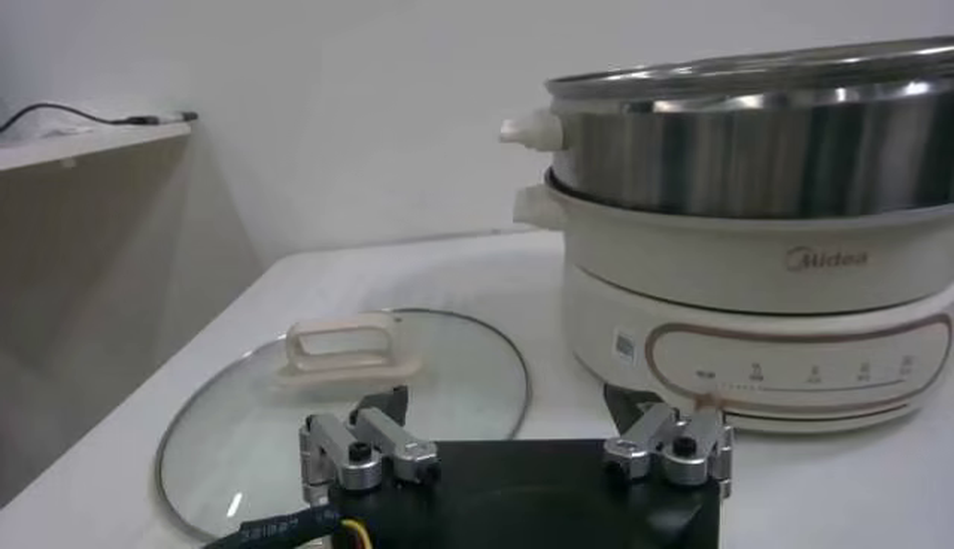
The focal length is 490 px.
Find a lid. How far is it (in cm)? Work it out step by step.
Location: (227, 458)
Edge pixels: (155, 466), (512, 343)
Size in pixels = sqrt((512 - 155)**2 + (466 - 343)**2) = 378 px
Real size ~ 28.7 cm
Depth = focal length * real size / size in pixels = 490 * 28.7 / 378 = 37.2 cm
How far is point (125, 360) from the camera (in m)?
0.853
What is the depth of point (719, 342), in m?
0.288
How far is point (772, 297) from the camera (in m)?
0.267
